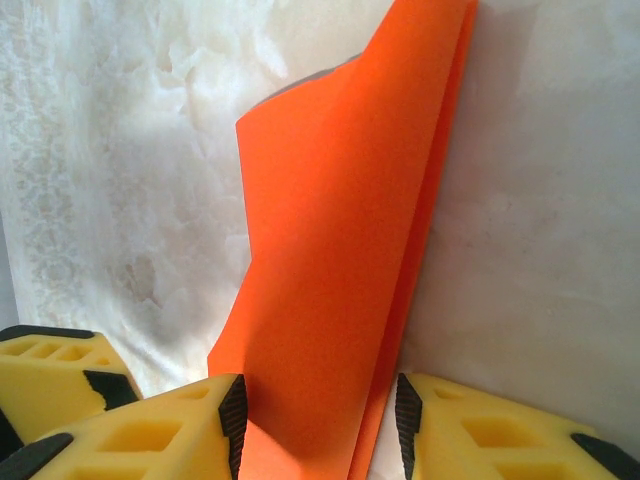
Comparing point (211,138) with point (529,435), the nearer to the camera is point (529,435).
Point (219,278) is farther from the camera than point (307,456) by 5 cm.
The z-distance from the camera to point (246,140) is 12 cm.
In terms of distance to the camera, between point (339,339) and point (187,202) the larger belongs to point (187,202).
The actual distance between point (529,435) and point (339,339) is close to 4 cm.
The Euclidean distance from point (246,140) to point (219,278) measures 6 cm.
